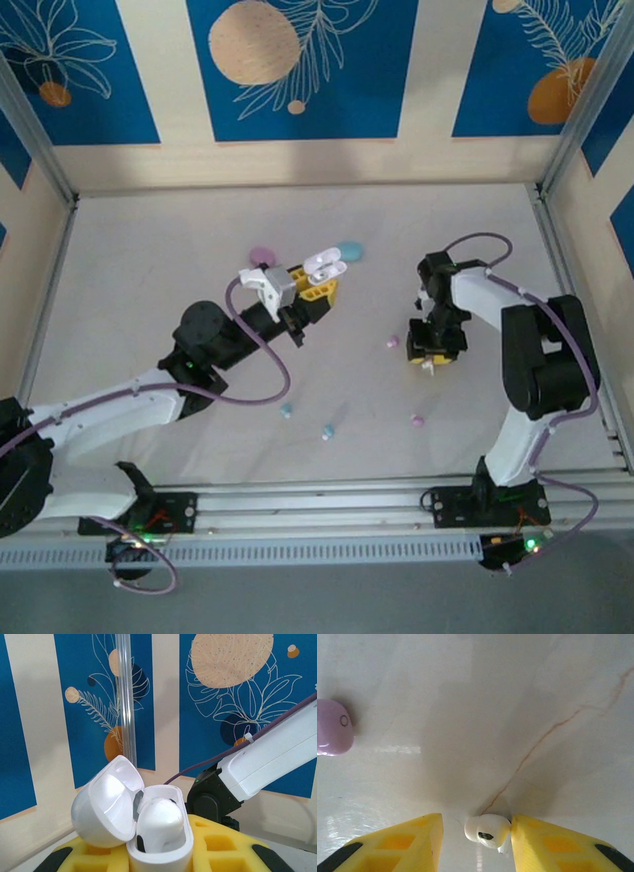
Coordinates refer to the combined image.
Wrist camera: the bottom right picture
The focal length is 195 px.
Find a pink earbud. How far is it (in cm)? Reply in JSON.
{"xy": [331, 728], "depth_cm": 7.0}
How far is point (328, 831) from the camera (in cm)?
12.5
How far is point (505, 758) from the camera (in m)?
0.082
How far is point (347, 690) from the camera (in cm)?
7.3
